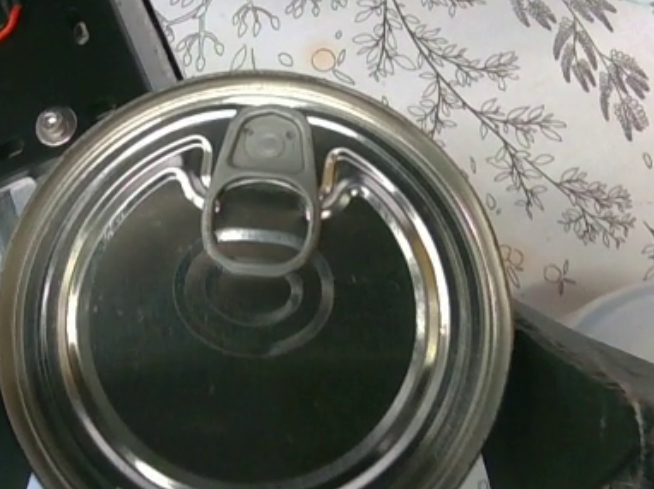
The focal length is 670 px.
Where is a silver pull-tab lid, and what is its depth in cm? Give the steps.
Pixel: (266, 153)
Endpoints: (260, 106), (260, 276)
Span in pixels = 276 − 106 = 170 px
Physical span ≈ 3.0 cm
Depth = focal length × physical span ÷ span in pixels = 670 × 3.0 ÷ 170 = 11.8 cm
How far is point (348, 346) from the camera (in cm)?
11.2
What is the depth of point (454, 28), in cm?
24.4
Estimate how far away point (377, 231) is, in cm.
11.7
